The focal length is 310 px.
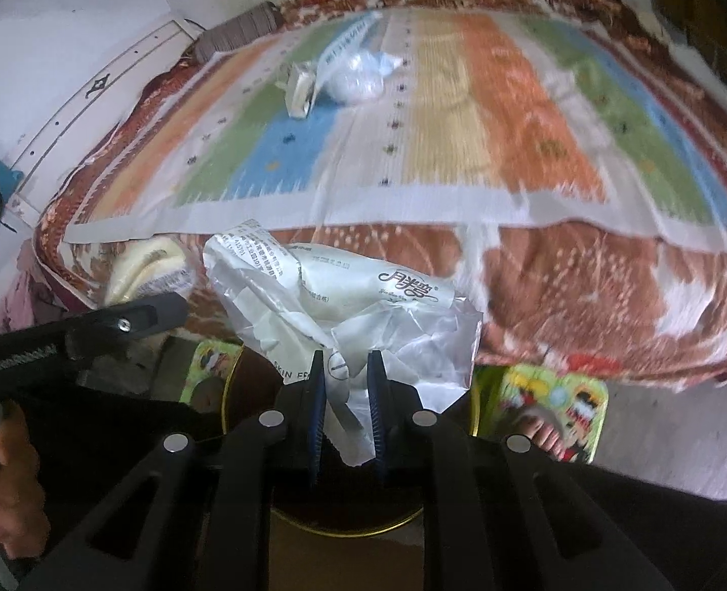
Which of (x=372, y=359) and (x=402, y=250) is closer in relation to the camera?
(x=372, y=359)

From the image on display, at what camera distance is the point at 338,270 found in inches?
5.26

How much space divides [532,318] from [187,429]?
1.461 ft

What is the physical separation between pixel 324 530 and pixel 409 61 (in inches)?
26.38

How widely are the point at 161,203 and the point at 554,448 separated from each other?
0.697 m

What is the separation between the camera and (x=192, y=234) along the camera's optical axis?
1.099 ft

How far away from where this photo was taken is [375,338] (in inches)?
4.95

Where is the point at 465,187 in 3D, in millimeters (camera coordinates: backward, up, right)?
(-267, 100, 95)

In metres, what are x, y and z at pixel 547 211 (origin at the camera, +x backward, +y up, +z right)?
(-0.239, 0.074, 0.167)

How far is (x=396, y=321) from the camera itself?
0.428 ft

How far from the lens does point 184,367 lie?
87.0 cm

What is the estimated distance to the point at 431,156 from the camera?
293 millimetres

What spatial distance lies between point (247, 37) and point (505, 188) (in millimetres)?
1162

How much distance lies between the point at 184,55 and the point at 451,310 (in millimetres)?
1563

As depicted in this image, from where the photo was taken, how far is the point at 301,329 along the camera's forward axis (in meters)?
0.120

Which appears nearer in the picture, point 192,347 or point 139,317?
point 139,317

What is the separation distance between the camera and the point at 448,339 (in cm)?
13.5

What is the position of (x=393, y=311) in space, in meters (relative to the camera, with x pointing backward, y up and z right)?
(-0.131, -0.007, 0.013)

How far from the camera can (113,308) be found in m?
0.101

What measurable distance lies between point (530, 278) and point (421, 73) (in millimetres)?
381

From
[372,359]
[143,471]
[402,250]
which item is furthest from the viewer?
[402,250]

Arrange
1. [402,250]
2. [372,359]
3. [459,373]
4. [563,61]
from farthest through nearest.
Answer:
[563,61] > [402,250] > [459,373] > [372,359]

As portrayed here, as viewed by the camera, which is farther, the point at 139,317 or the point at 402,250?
the point at 402,250
